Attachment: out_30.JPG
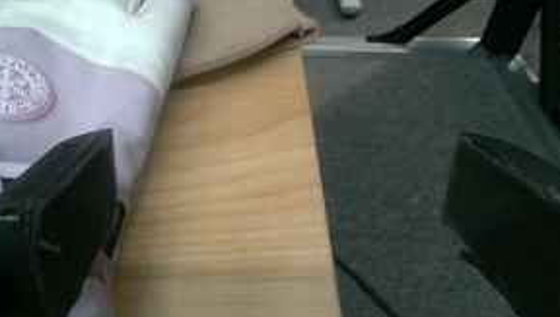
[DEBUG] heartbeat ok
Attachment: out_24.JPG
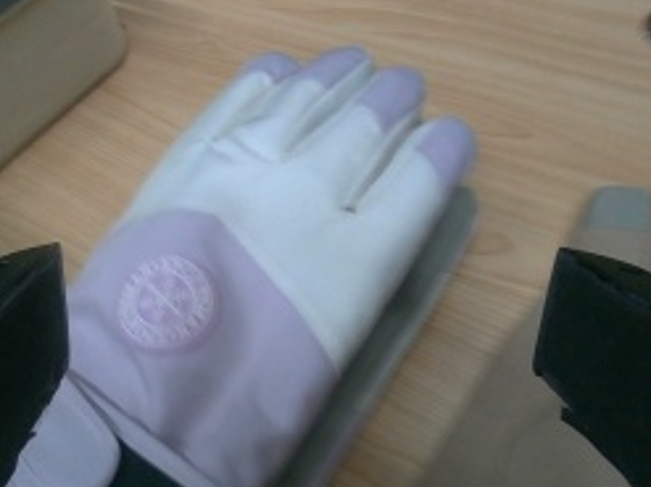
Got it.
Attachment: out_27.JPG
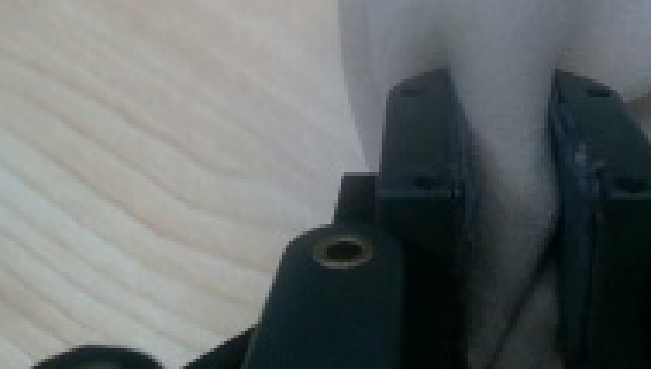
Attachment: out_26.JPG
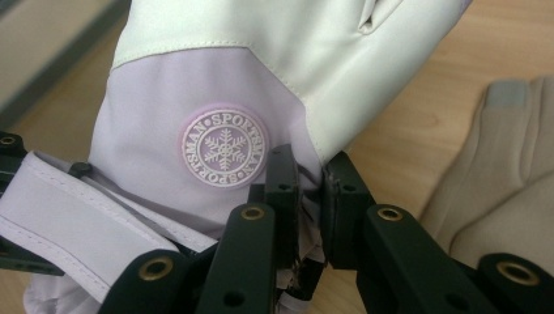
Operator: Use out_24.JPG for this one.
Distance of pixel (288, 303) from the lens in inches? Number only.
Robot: 6.4
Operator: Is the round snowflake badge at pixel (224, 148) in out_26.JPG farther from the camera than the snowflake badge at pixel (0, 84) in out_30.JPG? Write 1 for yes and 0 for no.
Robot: 0
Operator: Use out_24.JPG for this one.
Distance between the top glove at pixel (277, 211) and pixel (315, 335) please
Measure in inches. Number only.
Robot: 1.6
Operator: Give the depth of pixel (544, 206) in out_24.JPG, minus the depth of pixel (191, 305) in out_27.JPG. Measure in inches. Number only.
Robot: 3.4
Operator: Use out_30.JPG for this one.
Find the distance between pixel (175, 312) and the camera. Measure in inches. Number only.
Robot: 4.9
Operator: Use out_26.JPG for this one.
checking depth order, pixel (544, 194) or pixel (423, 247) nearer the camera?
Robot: pixel (423, 247)
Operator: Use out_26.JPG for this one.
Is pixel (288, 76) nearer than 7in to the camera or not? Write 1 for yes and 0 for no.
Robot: 1
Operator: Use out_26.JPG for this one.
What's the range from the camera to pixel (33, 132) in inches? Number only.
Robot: 8.9
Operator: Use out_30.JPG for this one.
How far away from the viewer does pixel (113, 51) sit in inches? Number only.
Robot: 6.2
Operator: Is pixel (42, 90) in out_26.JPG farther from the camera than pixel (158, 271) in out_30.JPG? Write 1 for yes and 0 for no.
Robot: 1
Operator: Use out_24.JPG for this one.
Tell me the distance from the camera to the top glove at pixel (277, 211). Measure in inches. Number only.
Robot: 6.9
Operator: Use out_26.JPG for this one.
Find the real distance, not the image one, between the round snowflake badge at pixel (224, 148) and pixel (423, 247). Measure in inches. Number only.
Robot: 2.3
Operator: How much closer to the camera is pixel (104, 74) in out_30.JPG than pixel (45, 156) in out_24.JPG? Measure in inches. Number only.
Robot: 6.3
